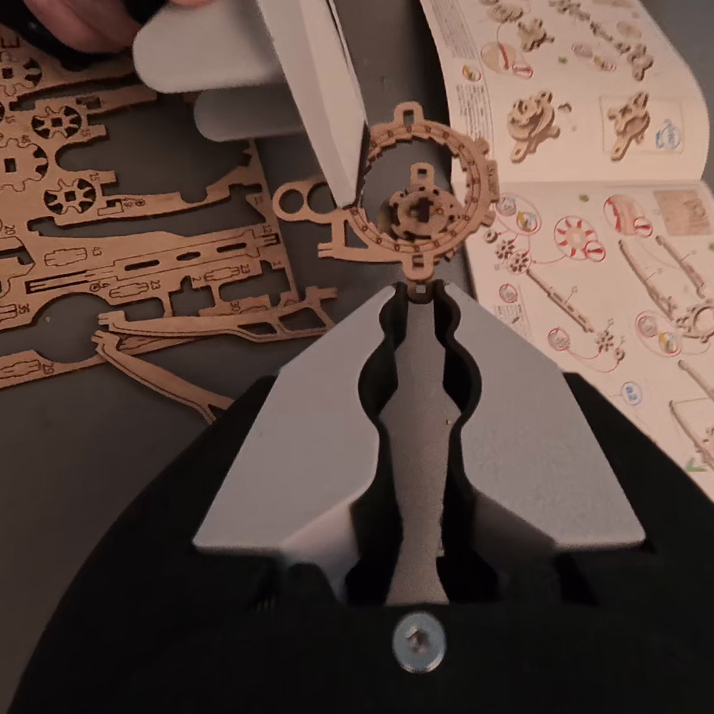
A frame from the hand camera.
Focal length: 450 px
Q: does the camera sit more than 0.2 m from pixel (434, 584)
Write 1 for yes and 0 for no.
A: 0
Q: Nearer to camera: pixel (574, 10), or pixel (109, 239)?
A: Pixel (109, 239) is the nearer one.
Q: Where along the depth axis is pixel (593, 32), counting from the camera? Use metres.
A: The depth is 0.214 m.
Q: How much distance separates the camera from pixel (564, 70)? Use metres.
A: Its depth is about 0.200 m.
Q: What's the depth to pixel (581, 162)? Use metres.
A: It's 0.200 m away.
